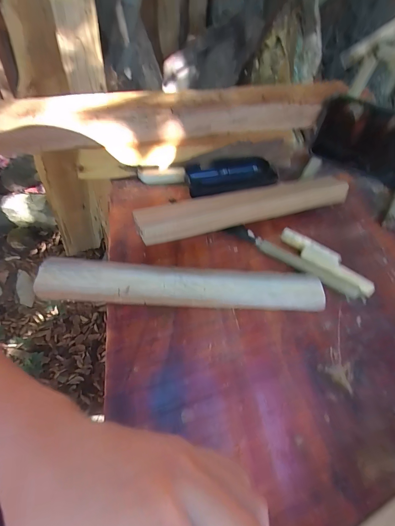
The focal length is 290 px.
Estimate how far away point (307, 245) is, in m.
0.30
